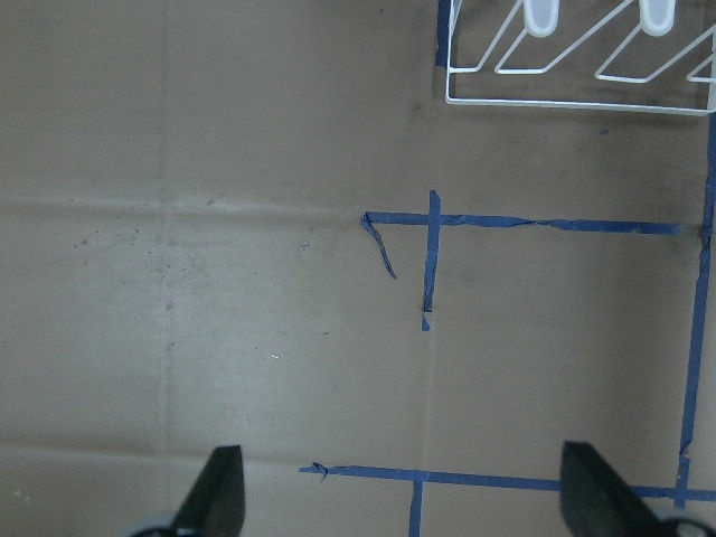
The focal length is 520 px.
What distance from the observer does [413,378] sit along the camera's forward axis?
1.587 feet

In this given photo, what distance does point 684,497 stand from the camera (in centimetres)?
47.4

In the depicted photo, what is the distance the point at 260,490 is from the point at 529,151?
405mm

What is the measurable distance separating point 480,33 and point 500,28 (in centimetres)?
1.8

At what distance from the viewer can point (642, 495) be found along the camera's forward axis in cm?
47.7

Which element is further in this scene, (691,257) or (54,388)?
(54,388)

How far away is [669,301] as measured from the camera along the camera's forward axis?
462 millimetres

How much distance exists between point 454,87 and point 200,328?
322 millimetres

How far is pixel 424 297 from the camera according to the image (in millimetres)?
477

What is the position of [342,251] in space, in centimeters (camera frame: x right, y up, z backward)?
(-1.6, 1.6, -47.9)

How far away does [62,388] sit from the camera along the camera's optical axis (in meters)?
0.509

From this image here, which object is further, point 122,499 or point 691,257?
point 122,499

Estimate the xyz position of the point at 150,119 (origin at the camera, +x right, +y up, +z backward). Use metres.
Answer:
(-0.195, 0.139, -0.482)

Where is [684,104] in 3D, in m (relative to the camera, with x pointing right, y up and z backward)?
(0.281, 0.142, -0.449)

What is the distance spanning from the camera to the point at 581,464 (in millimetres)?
132

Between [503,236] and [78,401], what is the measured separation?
0.437 meters

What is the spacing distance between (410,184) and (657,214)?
219 millimetres

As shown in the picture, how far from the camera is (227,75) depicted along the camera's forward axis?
47.4 cm

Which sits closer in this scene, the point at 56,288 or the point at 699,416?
the point at 699,416

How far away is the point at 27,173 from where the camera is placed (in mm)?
495

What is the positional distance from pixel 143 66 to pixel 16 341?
11.60 inches
